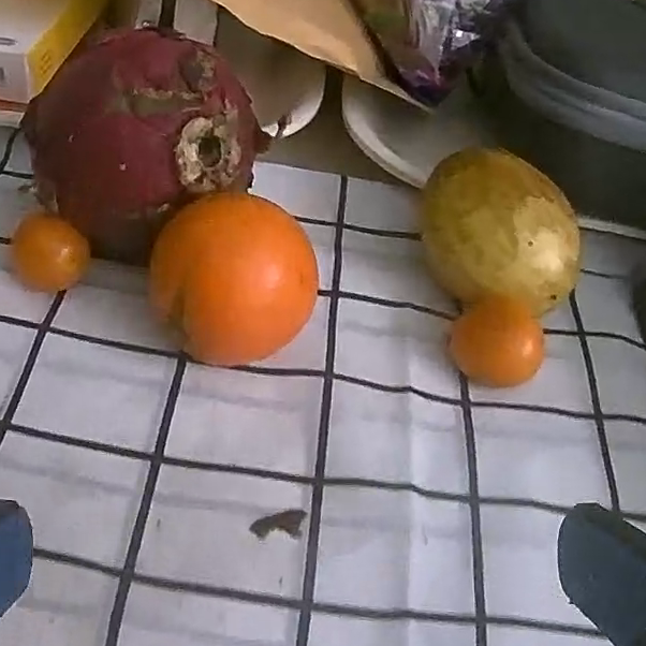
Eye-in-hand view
The real-world width of the yellow fruit located at x=496, y=223 is close to 56 mm.
For the large orange located at x=233, y=277, the width is 47 mm.
From the image, the width of the dark red dragon fruit located at x=144, y=121 is estimated at 76 mm.
